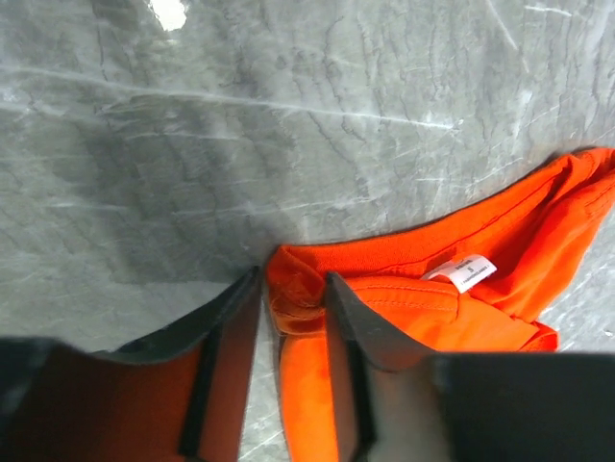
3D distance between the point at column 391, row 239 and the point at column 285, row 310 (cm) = 5.9
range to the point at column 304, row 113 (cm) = 12.5
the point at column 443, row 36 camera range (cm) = 13.5
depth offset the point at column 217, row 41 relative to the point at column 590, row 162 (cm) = -10.6
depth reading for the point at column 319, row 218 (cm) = 15.2
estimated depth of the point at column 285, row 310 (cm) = 15.6
